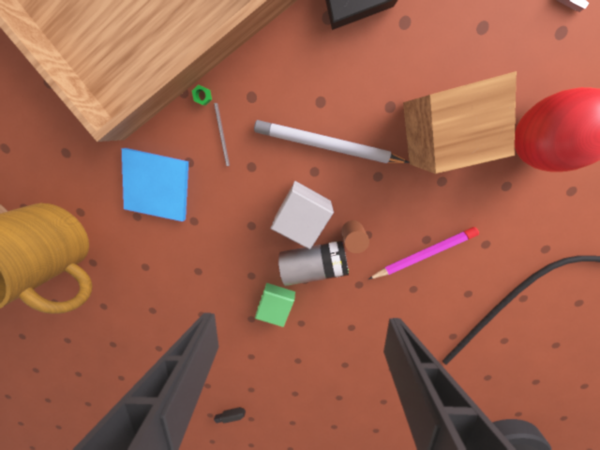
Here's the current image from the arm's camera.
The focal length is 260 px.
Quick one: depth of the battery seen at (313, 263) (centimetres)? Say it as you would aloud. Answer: Twenty-three centimetres.
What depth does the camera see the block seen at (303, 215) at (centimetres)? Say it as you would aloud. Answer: Twenty-one centimetres.
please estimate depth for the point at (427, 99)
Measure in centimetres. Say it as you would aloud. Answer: Seventeen centimetres.
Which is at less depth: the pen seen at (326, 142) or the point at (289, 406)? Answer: The pen seen at (326, 142).
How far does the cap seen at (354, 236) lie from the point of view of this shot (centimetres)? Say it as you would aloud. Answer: Twenty-two centimetres.
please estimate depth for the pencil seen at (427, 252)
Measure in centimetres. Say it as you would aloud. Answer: Twenty-five centimetres.
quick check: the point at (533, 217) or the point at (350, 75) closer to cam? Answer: The point at (350, 75).
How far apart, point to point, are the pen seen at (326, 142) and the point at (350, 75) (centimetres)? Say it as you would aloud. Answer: Five centimetres.
